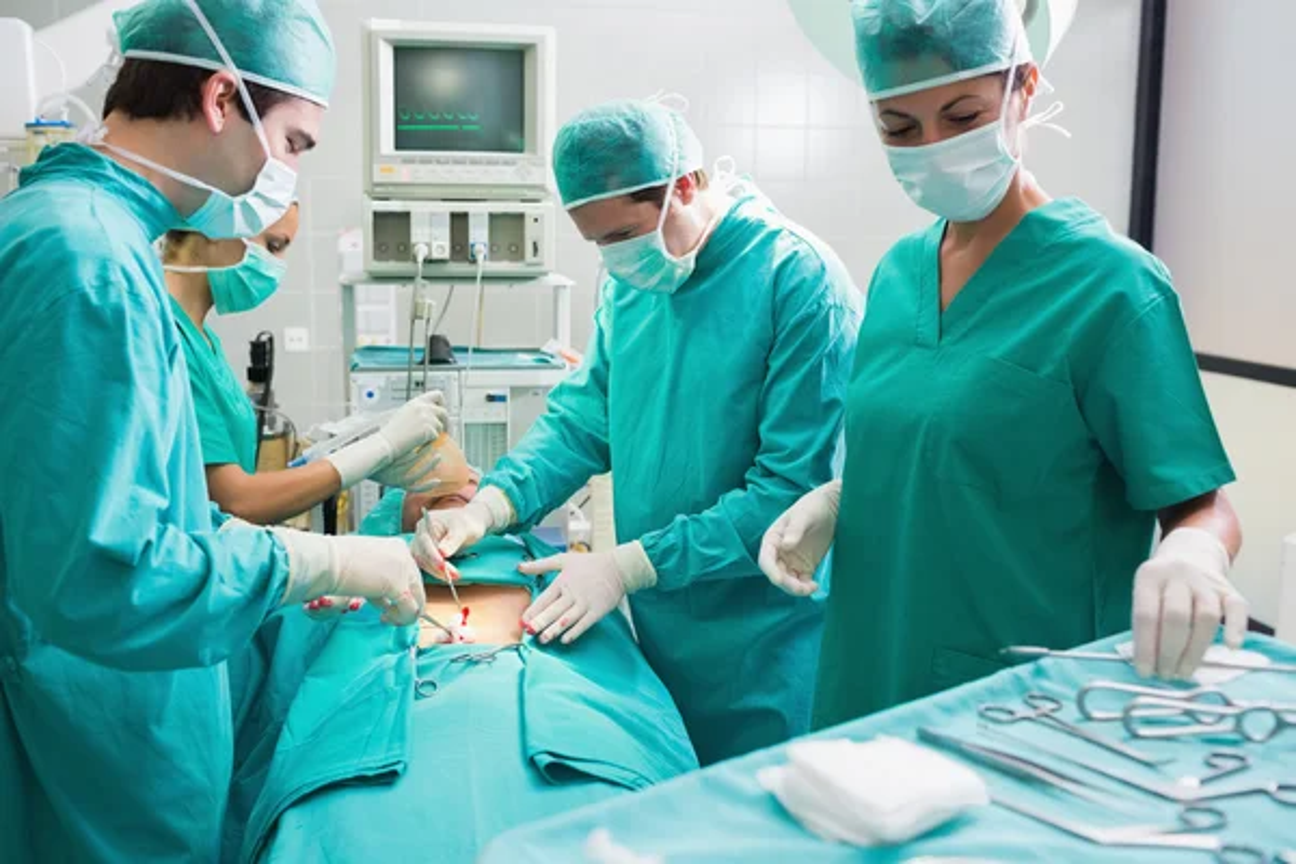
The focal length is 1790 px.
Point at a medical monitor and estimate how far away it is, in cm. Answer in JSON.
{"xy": [459, 111], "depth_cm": 305.0}
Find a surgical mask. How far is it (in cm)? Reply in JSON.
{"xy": [964, 167], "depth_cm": 180.4}
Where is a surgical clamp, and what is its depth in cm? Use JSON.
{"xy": [1053, 720], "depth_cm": 139.0}
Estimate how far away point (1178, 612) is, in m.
1.46
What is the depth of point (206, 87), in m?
1.68
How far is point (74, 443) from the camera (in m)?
1.50
